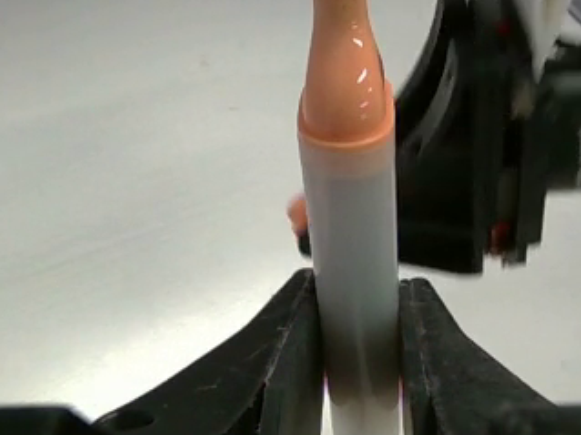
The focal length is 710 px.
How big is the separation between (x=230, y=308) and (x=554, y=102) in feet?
0.907

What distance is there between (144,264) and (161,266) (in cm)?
1.0

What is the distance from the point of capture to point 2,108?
51.2 cm

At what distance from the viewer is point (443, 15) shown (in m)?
0.267

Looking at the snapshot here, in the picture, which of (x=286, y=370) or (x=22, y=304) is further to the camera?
(x=22, y=304)

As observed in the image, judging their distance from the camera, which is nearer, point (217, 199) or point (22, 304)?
point (22, 304)

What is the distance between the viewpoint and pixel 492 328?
1.675 ft

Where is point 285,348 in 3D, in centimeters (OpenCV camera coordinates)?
(-0.1, 1.8, 10.2)

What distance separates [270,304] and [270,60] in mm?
508

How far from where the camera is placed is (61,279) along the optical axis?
1.481 ft

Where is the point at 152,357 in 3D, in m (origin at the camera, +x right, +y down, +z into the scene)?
(-0.080, 0.083, 0.437)

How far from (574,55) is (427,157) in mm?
67

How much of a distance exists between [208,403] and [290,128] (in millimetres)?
496

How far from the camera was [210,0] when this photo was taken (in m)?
0.632

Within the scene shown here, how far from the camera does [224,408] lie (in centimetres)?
8.0

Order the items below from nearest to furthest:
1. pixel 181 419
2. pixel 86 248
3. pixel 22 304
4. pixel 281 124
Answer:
pixel 181 419 < pixel 22 304 < pixel 86 248 < pixel 281 124

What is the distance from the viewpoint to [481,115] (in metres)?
0.242

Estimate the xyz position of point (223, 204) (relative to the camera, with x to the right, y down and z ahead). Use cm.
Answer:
(-4.6, -0.9, 51.2)

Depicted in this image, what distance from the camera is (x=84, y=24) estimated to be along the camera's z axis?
576 mm

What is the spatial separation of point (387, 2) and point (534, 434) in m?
0.711

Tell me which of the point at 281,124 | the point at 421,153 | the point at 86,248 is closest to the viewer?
the point at 421,153

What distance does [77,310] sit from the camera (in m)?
0.443
